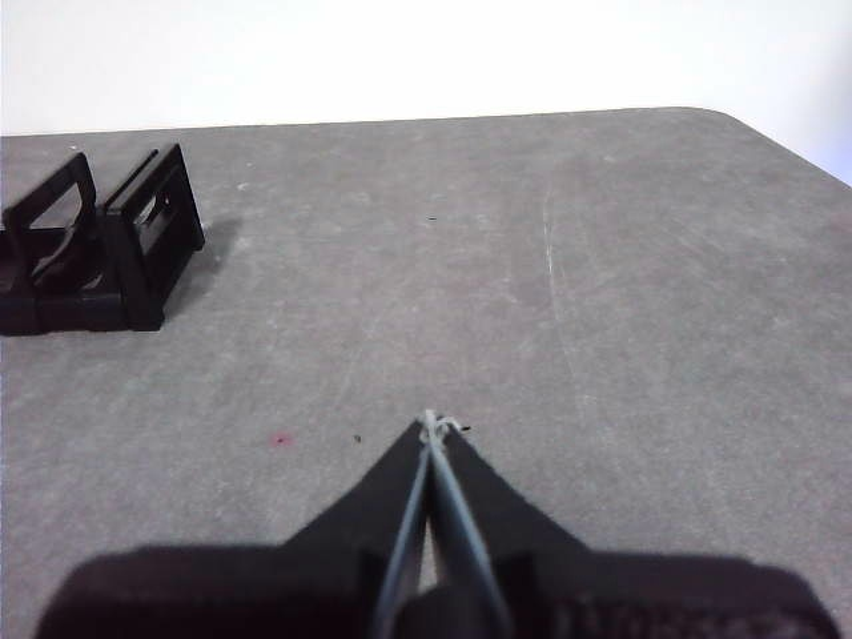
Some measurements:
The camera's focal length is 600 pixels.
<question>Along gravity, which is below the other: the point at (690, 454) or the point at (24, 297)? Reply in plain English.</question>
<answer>Of the point at (690, 454) and the point at (24, 297), the point at (690, 454) is lower.</answer>
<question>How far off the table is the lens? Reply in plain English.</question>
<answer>The lens's height over the table is 210 millimetres.</answer>
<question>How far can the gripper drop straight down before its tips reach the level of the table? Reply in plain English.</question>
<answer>To bring its tips level with the table, the hand must descend 113 millimetres.</answer>
